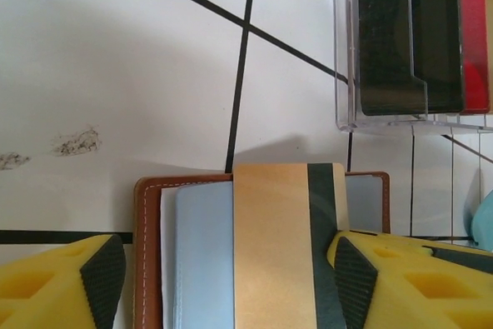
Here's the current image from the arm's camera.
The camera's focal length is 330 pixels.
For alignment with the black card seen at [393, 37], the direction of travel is right.
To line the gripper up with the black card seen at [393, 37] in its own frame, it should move 9.9 cm to the right and 3.5 cm up.
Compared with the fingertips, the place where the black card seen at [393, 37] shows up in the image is higher.
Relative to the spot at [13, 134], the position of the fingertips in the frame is lower.
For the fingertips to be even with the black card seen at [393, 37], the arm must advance 13.3 cm.
